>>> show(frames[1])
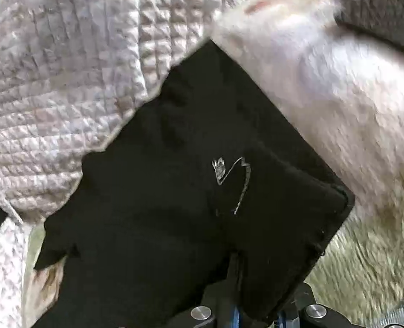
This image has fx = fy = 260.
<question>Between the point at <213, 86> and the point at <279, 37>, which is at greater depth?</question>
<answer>point at <213, 86></answer>
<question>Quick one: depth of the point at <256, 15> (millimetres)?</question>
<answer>303</answer>
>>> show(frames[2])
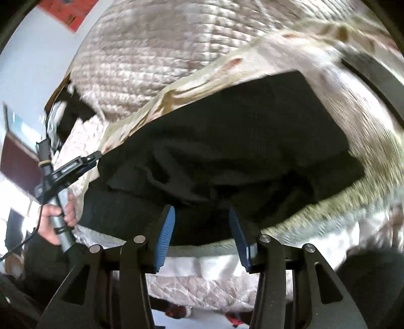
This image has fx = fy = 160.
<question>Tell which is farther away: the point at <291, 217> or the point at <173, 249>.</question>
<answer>point at <173, 249></answer>
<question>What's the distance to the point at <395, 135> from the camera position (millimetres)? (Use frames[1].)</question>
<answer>104</answer>
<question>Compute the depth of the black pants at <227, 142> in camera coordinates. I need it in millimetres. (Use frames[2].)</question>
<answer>167</answer>
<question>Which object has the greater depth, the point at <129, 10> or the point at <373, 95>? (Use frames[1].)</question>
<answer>point at <129, 10></answer>
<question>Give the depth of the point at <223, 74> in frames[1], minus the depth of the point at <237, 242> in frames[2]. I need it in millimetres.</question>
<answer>189</answer>
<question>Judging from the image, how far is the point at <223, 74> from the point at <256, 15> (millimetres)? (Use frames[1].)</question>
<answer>114</answer>
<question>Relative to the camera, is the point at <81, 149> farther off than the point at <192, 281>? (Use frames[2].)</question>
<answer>yes</answer>
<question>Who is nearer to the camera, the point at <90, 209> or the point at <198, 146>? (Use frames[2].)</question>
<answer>point at <198, 146></answer>
